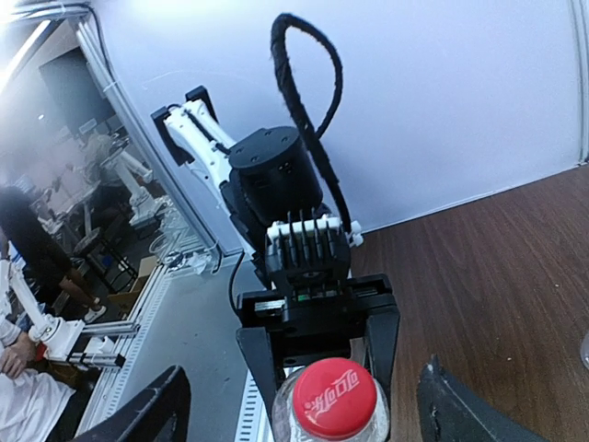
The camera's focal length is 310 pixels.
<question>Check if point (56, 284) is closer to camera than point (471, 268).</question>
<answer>no</answer>
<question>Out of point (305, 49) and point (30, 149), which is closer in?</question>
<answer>point (305, 49)</answer>
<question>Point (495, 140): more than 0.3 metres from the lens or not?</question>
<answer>yes</answer>
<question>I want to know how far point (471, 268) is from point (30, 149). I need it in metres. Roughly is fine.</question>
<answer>3.97 metres</answer>
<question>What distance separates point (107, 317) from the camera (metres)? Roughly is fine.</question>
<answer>2.26 metres</answer>
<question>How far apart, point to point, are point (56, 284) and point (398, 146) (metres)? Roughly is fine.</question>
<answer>3.02 metres</answer>
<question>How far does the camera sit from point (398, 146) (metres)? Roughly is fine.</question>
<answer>0.61 metres</answer>
